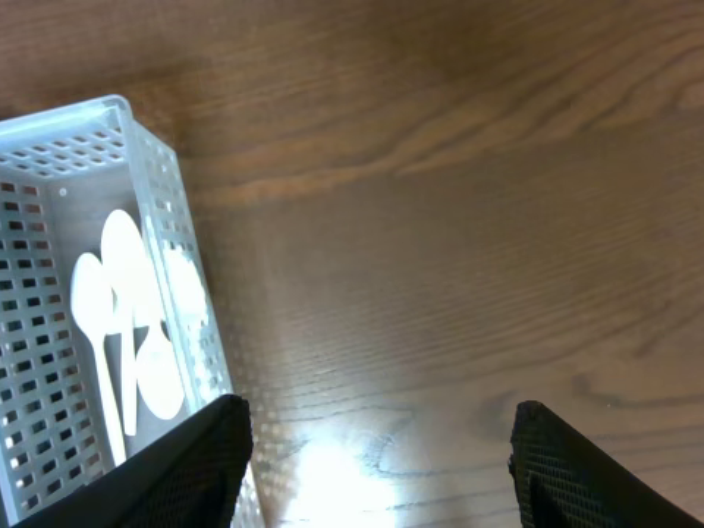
Going 9.5 centimetres along the direction the fingers point: short of the spoon handle at [107, 396] still? -> yes
teleop check: sideways distance from claw to the spoon handle at [107, 396]? Reply in plain English. -> 20.5 centimetres left, roughly.
Would a move to the left bring the gripper in line with the white container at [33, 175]? -> yes
How far must the end effector move forward until its tips are level with the white container? Reply in plain English. -> 26.0 centimetres forward.
